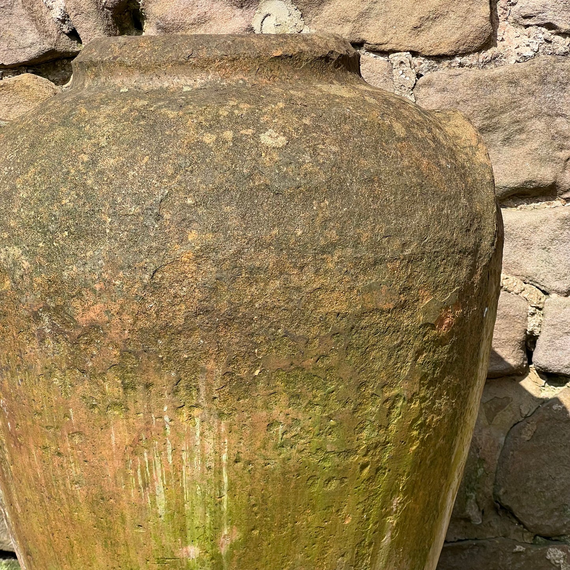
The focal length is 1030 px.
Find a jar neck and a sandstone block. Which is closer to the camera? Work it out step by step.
Jar neck: pixel (212, 61), depth ≈ 109.1 cm
Sandstone block: pixel (485, 459), depth ≈ 157.4 cm
Comparison: 109.1 < 157.4
Closer to the camera: jar neck
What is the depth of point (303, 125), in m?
1.035
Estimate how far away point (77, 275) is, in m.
0.997
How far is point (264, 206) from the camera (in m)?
0.994
